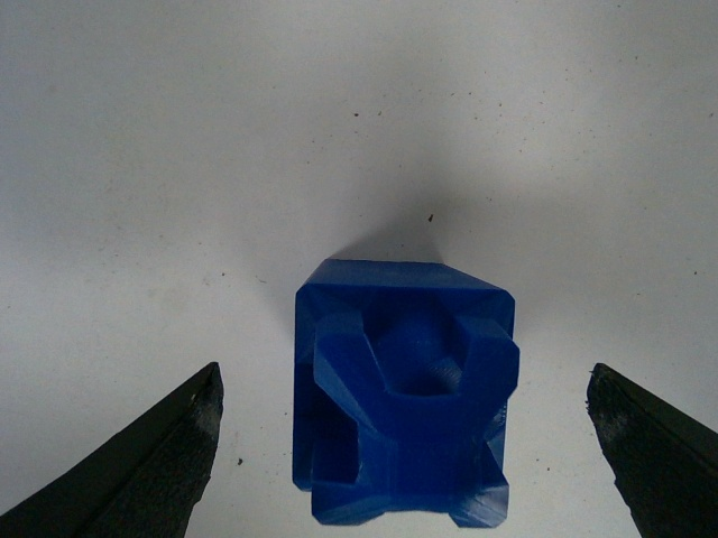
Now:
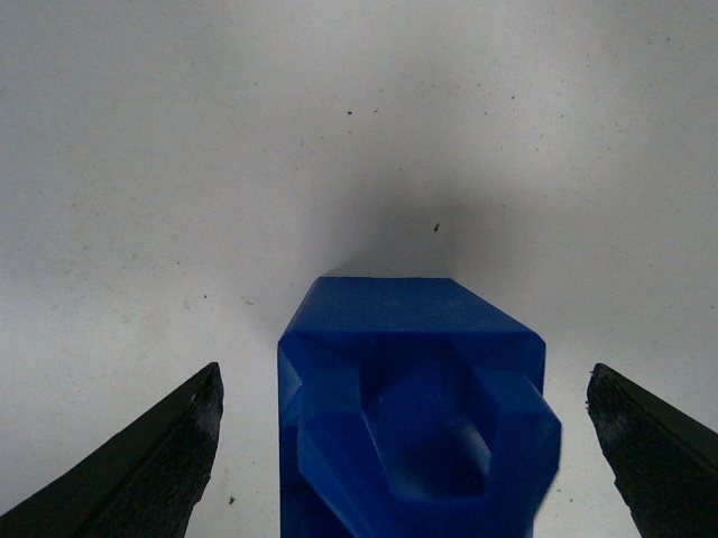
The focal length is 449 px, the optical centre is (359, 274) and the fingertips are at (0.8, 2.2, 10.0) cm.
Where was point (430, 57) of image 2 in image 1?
[427, 68]
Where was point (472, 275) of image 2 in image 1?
[462, 260]
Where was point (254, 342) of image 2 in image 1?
[265, 316]
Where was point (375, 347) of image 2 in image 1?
[376, 299]
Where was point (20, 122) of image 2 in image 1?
[66, 116]
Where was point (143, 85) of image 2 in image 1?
[174, 86]
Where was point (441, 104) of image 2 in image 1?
[437, 109]
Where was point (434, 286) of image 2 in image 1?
[427, 266]
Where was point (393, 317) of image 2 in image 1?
[390, 279]
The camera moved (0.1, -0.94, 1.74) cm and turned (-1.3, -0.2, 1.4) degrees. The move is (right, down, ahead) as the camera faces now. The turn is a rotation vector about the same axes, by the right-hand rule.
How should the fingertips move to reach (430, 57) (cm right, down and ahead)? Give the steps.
Match in image 1: (427, 68)
Lens distortion: small
Without the rotation = (427, 68) rotated by (1.3, 0.2, -1.4) degrees = (424, 54)
Shift in x = 424 - 430 = -6 px, too small to triangulate
Depth ≈ 13.6 cm
Right of the camera = (x - centre x) × depth / focal length = (430 - 359) × 13.6 / 449 = 2.2 cm
Down from the camera = (y - centre y) × depth / focal length = (57 - 274) × 13.6 / 449 = -6.6 cm
Offset = (right, down, depth) - fingertips = (2.2, -6.6, 13.6) - (0.8, 2.2, 10.0) = (1.4, -8.8, 3.6) cm
Between the fingers? no
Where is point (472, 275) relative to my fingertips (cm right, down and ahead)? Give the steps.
Match in image 1: (462, 260)
Lens distortion: small
Without the rotation = (462, 260) rotated by (1.3, 0.2, -1.4) degrees = (463, 247)
Shift in y = 247 - 275 = -28 px
Pixels from centre = 247 - 274 = -27 px
Depth = (focal length × move down - pixels from centre × move ahead) / shift = (449 × (-0.94) - (-27) × 1.74) / (-28) = (-422.06 - (-46.98)) / (-28) = -375.08 / (-28) = 13.4 cm
Right of the camera = (x - centre x) × depth / focal length = (472 - 359) × 13.4 / 449 = 3.4 cm
Down from the camera = (y - centre y) × depth / focal length = (275 - 274) × 13.4 / 449 = 0.0 cm
Offset = (right, down, depth) - fingertips = (3.4, 0.0, 13.4) - (0.8, 2.2, 10.0) = (2.6, -2.2, 3.4) cm
Between the fingers? no
